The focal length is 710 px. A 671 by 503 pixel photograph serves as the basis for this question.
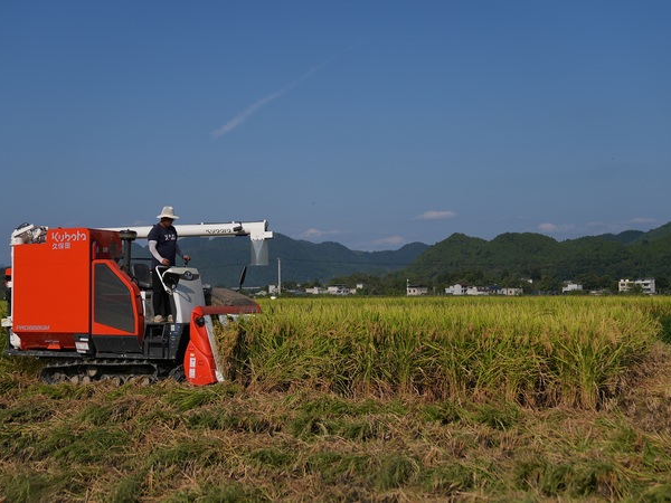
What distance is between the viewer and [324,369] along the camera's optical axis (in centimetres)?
886

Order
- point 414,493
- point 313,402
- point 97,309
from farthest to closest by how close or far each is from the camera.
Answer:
point 97,309 → point 313,402 → point 414,493

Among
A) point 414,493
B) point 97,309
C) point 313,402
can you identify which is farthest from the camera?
point 97,309

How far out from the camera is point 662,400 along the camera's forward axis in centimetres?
825

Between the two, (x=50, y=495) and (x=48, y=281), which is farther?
(x=48, y=281)

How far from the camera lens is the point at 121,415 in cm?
745

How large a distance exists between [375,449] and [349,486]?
33.0 inches

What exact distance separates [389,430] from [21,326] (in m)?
5.90

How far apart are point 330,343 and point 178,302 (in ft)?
6.89

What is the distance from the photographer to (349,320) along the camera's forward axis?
30.4ft

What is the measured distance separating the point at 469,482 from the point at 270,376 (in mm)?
4143

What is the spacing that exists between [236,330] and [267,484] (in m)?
3.86

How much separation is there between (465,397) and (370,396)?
1.14 meters

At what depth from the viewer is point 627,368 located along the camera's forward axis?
9.14m

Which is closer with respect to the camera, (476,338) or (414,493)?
(414,493)

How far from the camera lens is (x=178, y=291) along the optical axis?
936 cm

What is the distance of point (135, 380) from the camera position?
9315 mm

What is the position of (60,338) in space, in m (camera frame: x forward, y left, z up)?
(9.77, 3.81, -1.20)

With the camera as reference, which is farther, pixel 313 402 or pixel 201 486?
pixel 313 402

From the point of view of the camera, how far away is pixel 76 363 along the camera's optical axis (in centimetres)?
973

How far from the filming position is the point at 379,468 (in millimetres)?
5464

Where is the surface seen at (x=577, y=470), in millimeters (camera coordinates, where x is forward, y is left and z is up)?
(5280, -1780, -1610)

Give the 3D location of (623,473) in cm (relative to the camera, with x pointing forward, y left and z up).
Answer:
(534, -214, -165)
